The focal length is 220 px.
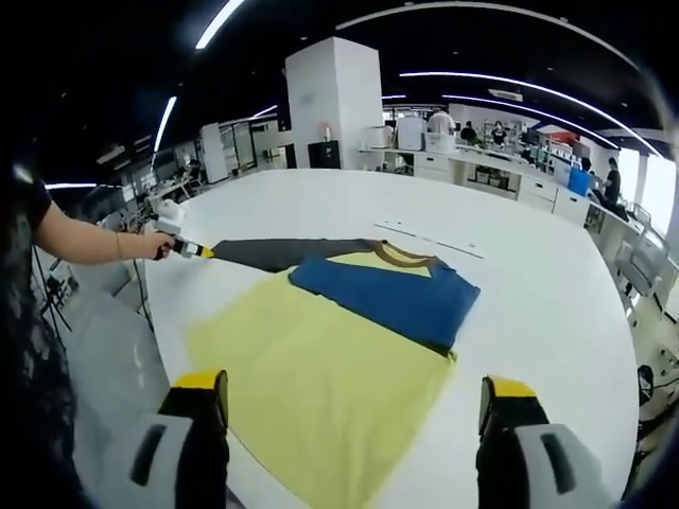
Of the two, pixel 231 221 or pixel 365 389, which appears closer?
pixel 365 389

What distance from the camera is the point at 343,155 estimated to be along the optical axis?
2434 mm

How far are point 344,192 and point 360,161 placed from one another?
211.3 cm

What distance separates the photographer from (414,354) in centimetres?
26.1

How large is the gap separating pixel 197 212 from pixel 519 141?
6.290 metres

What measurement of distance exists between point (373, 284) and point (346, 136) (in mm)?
2575

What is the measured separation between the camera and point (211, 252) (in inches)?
19.73

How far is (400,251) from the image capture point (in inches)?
17.97

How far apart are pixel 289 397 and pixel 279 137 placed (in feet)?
22.099

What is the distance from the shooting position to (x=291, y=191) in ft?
3.124

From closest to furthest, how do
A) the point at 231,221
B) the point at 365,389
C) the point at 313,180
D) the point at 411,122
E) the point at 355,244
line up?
the point at 365,389 < the point at 355,244 < the point at 231,221 < the point at 313,180 < the point at 411,122

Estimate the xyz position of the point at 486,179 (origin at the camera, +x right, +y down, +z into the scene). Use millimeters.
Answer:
(2701, -1836, 3588)

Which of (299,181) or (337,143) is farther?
(337,143)

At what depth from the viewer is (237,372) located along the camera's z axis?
248 mm

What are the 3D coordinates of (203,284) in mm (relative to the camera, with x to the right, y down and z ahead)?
(-324, 28, 416)

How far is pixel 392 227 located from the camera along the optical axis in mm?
561

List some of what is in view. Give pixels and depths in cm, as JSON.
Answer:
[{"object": "garment", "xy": [340, 318], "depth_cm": 32.1}]

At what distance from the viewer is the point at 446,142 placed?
1.846 m
